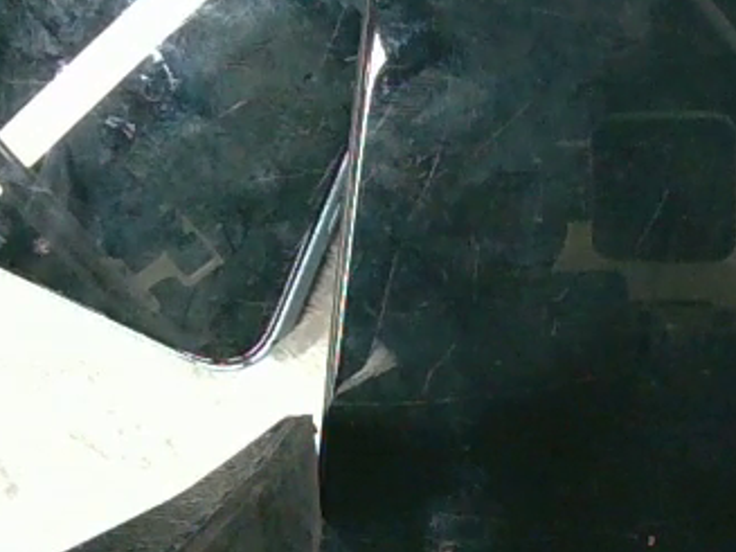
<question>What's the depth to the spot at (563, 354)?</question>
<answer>Maybe 5.6 in.</answer>
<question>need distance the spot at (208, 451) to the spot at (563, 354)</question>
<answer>I'd say 3.1 in.</answer>
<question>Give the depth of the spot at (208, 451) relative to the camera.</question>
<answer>Close to 7.5 in.</answer>
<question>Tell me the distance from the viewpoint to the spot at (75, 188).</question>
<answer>Around 7.0 in.</answer>
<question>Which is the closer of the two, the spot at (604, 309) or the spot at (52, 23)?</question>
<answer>The spot at (604, 309), by the look of it.</answer>
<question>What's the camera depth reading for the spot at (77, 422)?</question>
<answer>7.8 in, roughly.</answer>
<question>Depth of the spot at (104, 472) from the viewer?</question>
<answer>Somewhere near 7.8 in.</answer>
